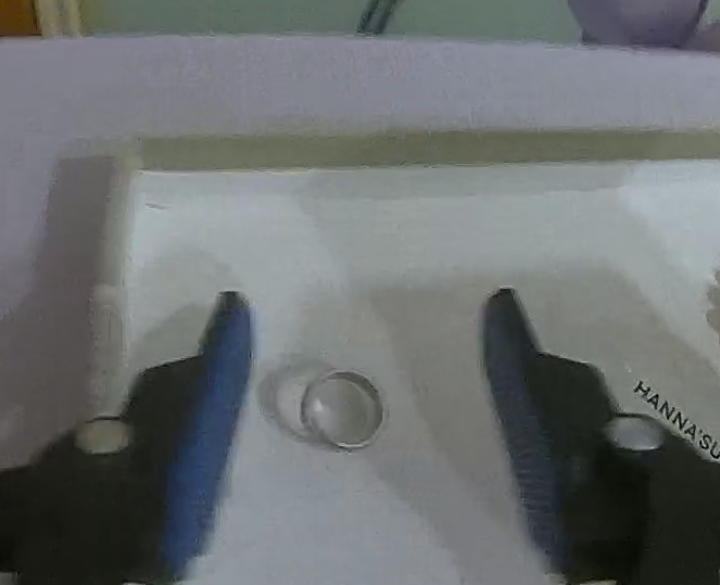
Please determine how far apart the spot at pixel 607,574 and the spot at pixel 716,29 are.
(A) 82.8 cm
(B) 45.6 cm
A
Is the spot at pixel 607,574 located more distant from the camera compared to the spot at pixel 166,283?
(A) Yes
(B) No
B
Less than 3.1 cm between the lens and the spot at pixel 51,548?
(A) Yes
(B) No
B
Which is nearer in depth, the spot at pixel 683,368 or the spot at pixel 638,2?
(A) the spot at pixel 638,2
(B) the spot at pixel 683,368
B
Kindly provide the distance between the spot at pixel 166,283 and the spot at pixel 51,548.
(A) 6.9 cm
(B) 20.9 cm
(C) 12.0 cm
C
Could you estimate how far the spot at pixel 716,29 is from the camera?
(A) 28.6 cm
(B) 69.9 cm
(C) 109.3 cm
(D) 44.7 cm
B
